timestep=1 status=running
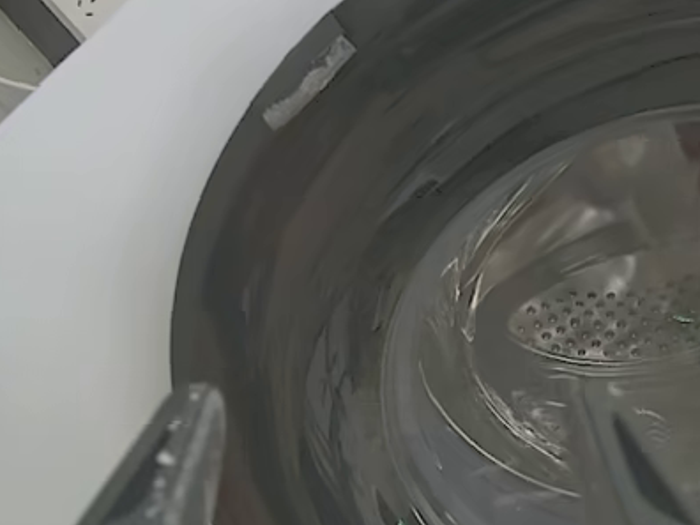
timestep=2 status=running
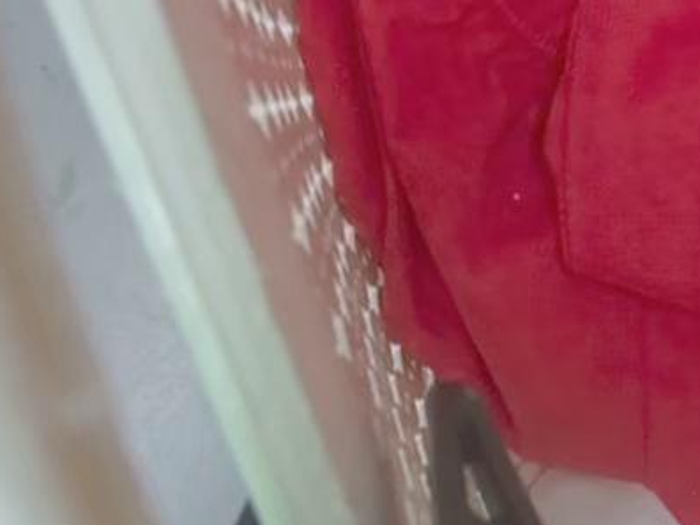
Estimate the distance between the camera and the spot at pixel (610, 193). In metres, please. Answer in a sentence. It's 0.156 m away.
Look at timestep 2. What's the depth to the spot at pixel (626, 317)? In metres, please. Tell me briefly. Estimated at 0.168 m.
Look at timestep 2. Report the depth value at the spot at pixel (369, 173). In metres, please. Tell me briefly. Approximately 0.184 m.
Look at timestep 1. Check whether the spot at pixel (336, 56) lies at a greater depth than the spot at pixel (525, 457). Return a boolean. False
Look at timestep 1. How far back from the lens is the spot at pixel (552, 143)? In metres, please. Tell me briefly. 0.388 m, roughly.
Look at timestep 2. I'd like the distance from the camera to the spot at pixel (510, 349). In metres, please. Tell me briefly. Estimated at 0.174 m.
